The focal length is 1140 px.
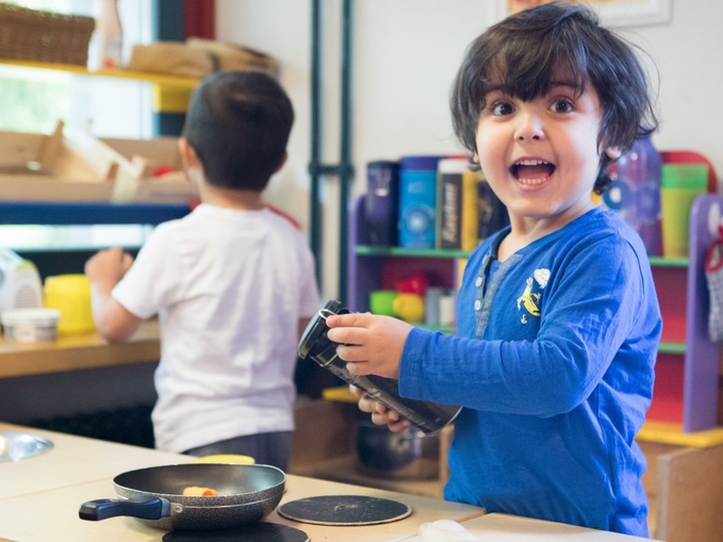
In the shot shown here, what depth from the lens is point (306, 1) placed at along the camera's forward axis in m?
3.44

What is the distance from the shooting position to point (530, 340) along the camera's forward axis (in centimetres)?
144

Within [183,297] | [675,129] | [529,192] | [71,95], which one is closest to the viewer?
[529,192]

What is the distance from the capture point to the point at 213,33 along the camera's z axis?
3.67 metres

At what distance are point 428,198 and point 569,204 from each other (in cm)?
151

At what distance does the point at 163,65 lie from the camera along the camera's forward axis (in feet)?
10.4

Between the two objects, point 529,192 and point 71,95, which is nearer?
point 529,192

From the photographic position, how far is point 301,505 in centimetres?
145

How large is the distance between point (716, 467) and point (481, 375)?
56.2 inches

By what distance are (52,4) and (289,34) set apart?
707 mm

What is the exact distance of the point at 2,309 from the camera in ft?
8.84

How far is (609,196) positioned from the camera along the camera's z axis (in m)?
2.70

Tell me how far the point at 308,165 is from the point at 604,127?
1993 mm

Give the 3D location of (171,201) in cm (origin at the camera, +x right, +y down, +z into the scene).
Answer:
(-51, -18, 305)

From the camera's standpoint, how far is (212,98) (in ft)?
7.52

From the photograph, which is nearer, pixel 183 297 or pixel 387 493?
pixel 387 493

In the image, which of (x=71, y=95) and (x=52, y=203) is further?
(x=71, y=95)

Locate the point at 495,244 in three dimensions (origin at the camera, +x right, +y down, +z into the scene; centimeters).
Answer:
(19, -4, 161)

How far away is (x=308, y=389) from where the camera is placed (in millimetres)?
3307

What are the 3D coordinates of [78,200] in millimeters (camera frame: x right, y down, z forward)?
(-703, -174, 2838)

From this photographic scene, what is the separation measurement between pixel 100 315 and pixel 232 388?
0.36m

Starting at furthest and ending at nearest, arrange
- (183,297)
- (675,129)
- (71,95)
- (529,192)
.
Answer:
(71,95)
(675,129)
(183,297)
(529,192)

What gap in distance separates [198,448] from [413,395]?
926 millimetres
